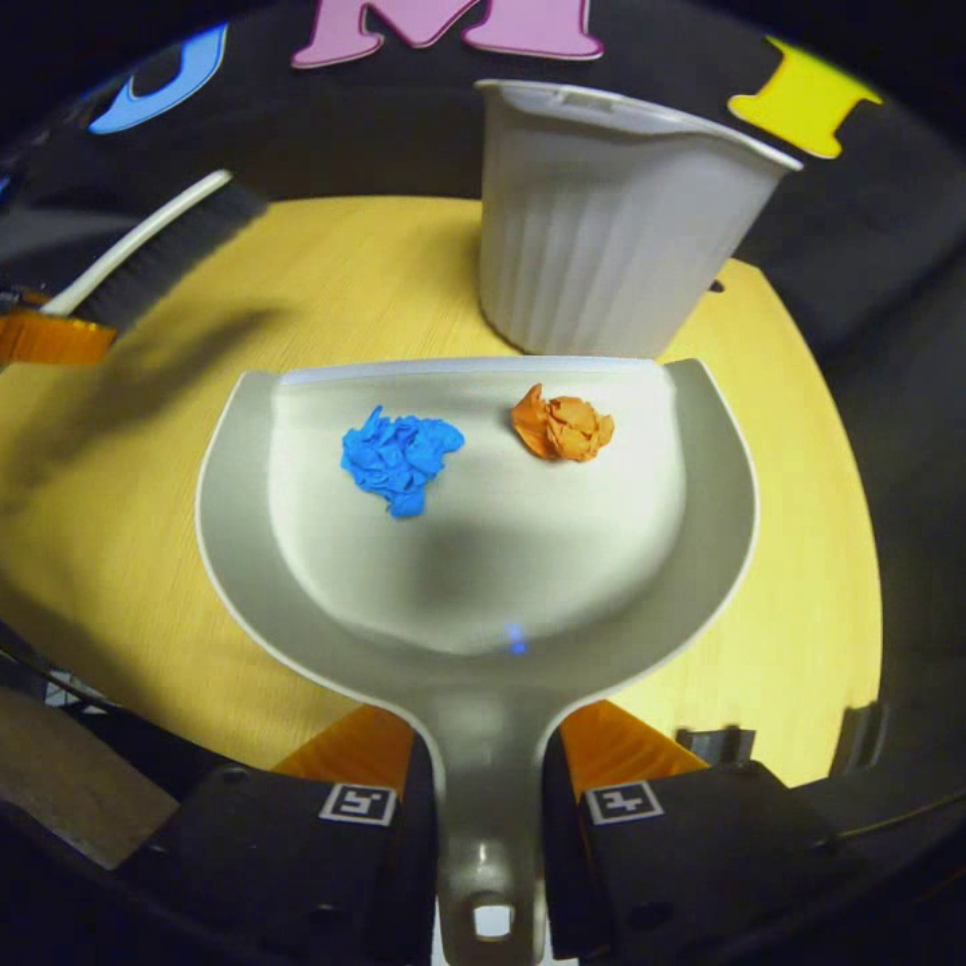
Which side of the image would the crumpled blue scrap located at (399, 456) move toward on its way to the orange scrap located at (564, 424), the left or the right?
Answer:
right
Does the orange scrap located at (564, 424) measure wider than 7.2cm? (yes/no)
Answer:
no
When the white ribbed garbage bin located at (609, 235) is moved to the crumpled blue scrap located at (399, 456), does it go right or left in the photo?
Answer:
left
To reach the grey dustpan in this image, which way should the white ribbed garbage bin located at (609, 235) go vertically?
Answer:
down
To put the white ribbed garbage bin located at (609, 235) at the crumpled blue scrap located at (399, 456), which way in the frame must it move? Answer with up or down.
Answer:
down
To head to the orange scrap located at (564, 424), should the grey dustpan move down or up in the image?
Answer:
up
